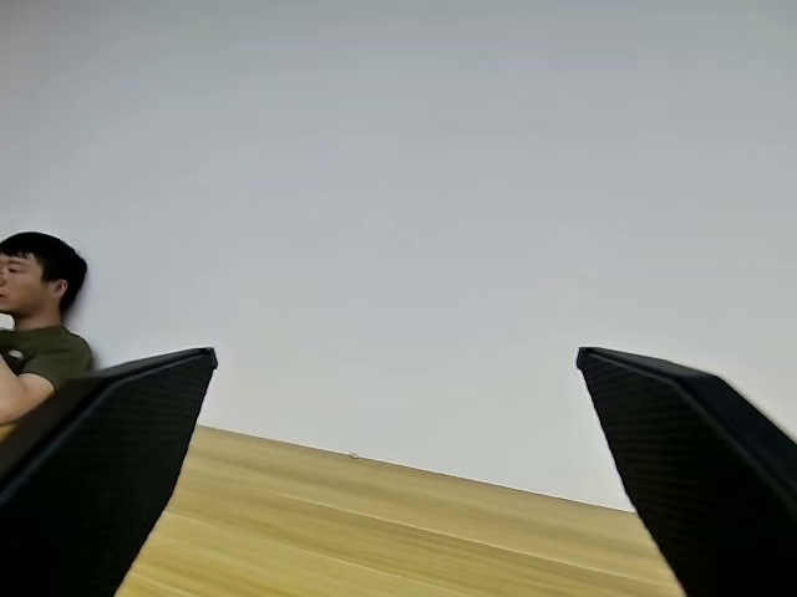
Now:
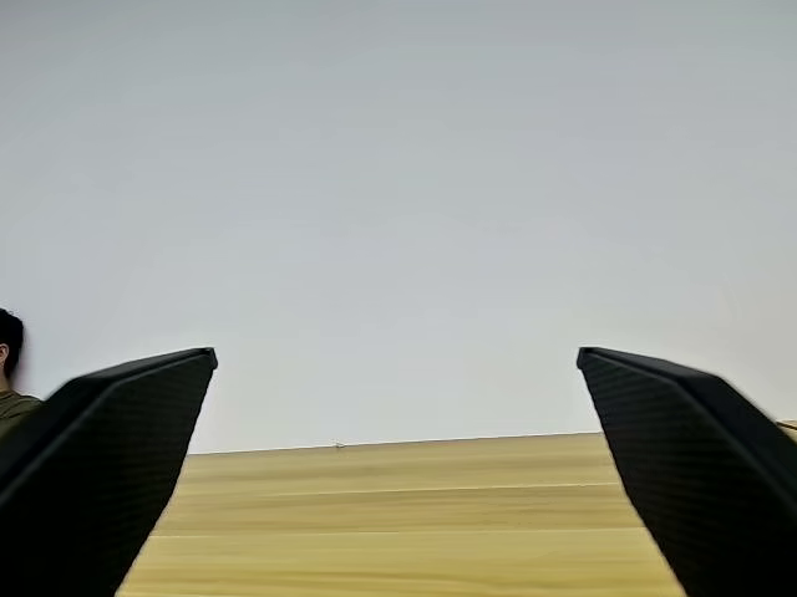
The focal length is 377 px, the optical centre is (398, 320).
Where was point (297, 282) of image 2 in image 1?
[348, 284]
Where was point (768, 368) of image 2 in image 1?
out of view
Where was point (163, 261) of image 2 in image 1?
[228, 235]
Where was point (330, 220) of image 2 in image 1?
[396, 230]
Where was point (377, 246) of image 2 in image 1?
[437, 266]
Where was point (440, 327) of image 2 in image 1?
[482, 363]
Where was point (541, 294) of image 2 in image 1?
hidden
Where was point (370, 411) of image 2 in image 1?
[390, 430]
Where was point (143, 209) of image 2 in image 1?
[222, 182]
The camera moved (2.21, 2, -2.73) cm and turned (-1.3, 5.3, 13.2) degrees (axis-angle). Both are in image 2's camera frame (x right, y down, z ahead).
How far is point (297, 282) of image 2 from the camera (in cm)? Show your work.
In image 1: (348, 284)
Lens distortion: small
Without the rotation = (348, 284) rotated by (1.3, -5.3, -13.2) degrees = (304, 291)
Disparity in y = 291 − 282 = 9 px, too small to triangulate
Depth ≈ 80.0 cm
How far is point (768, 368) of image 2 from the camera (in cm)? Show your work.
In image 1: out of view, so can't triangulate
Depth ≈ 65.9 cm
